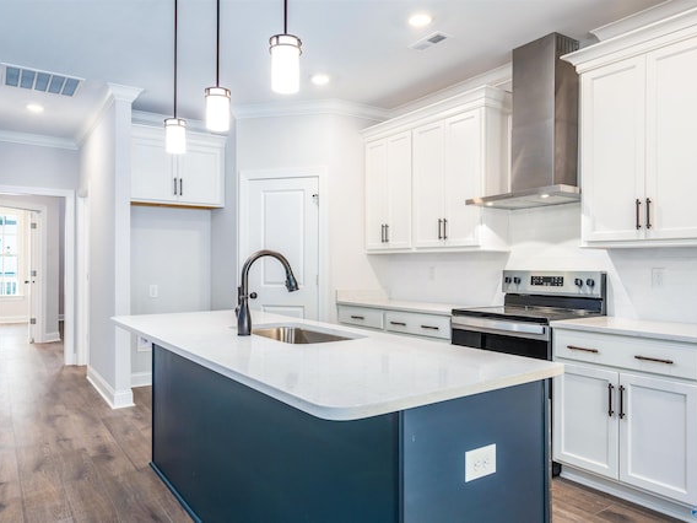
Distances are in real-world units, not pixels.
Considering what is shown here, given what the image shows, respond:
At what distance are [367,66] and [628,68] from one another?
1.74 m

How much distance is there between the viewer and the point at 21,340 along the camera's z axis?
312 inches

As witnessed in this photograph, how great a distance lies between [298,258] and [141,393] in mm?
1921

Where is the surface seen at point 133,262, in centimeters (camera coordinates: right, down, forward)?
(-208, 1, 498)

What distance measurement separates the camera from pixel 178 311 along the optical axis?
513cm

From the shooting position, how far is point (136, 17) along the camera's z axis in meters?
3.01

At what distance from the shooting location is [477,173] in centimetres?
363

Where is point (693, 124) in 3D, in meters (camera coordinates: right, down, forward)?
(1.67, -0.66, 2.49)

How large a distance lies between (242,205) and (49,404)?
2.37 m

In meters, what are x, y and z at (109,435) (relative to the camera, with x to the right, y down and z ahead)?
(-1.68, 1.22, 3.63)

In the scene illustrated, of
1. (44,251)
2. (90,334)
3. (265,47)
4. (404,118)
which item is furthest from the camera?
(44,251)

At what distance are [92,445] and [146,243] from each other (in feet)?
7.09

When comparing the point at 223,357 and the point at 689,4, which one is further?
the point at 689,4

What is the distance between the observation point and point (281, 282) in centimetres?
462

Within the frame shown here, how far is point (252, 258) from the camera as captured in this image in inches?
91.7

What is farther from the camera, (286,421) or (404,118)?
(404,118)

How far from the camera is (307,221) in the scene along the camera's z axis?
4.57m

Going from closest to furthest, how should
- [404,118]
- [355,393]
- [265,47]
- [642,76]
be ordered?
[355,393] → [642,76] → [265,47] → [404,118]

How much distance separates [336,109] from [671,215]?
286cm

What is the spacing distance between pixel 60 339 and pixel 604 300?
313 inches

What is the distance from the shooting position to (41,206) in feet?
25.8

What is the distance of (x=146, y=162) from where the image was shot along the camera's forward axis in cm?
466

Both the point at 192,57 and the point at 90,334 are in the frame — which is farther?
the point at 90,334
